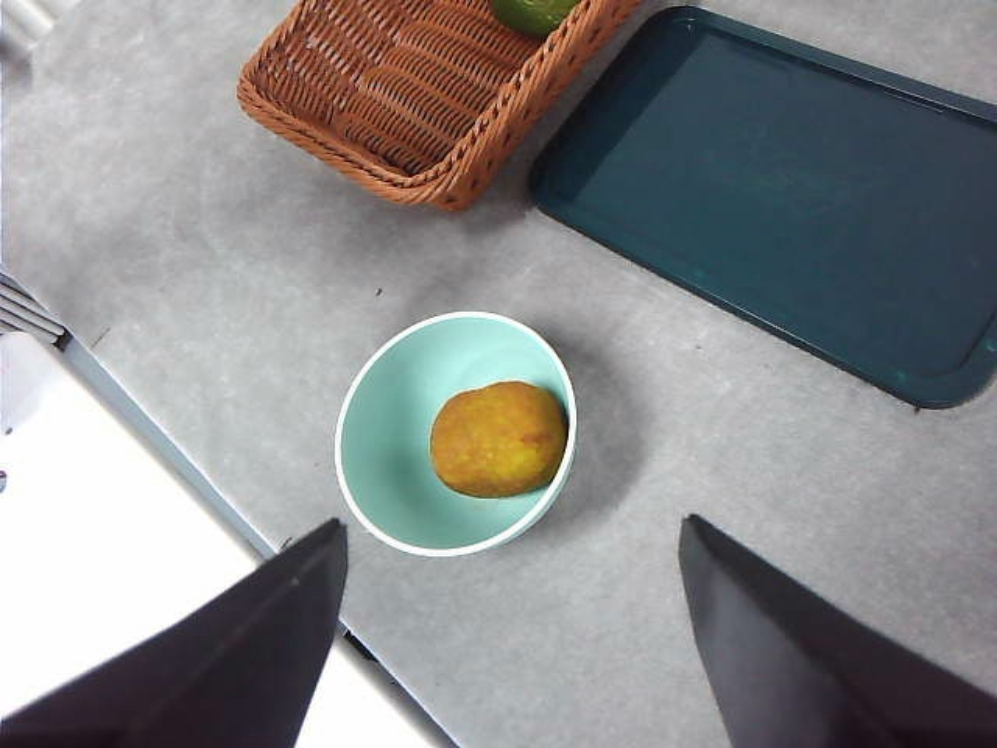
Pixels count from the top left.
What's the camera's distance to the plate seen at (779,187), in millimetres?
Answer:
383 millimetres from the camera.
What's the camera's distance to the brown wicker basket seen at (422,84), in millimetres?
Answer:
481 millimetres from the camera.
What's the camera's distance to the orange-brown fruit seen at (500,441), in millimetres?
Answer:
326 millimetres from the camera.
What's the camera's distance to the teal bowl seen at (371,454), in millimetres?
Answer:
357 millimetres from the camera.
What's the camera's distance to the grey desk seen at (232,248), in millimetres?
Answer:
487 millimetres from the camera.
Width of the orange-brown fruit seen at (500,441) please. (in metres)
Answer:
Something like 0.068 metres.
